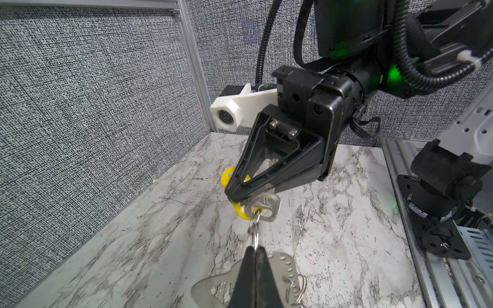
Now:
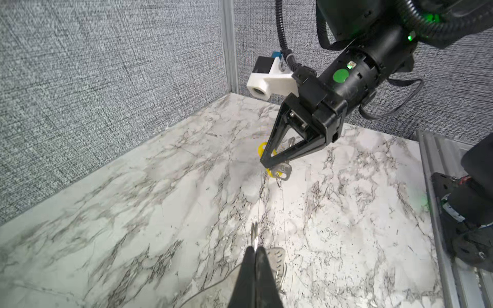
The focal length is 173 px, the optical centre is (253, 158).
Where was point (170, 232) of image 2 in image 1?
[170, 289]
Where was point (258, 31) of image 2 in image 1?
[226, 77]
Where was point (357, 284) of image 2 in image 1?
[347, 300]
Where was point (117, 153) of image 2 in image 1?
[109, 217]
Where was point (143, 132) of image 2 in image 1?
[132, 190]
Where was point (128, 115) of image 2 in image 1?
[115, 178]
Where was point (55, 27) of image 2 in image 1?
[40, 120]
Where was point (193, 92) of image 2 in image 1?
[175, 140]
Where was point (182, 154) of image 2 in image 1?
[172, 205]
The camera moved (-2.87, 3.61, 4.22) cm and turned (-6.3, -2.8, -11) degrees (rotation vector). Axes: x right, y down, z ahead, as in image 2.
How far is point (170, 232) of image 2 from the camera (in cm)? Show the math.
In image 1: (170, 289)
Lens distortion: small, but non-square pixels can throw off triangulation
Depth: about 31.8 cm
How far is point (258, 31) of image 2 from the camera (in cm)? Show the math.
In image 1: (226, 77)
Lens distortion: small, but non-square pixels can throw off triangulation
Depth: about 65.7 cm
